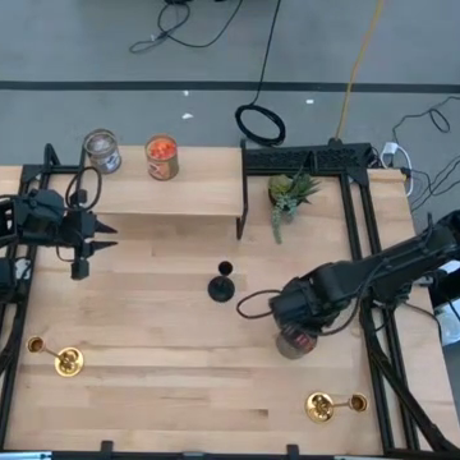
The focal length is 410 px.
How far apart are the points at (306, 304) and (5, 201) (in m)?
0.582
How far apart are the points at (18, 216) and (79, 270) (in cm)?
15.5
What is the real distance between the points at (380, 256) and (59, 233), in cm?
58.0
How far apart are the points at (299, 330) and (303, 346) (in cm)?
3.4
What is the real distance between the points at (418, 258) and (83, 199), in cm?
61.8
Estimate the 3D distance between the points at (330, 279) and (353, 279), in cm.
3.7
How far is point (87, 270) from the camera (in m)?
0.797
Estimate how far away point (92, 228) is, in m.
0.774
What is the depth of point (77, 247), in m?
0.822
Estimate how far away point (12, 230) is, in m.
0.719
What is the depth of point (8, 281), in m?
0.909
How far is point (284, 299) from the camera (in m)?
0.767
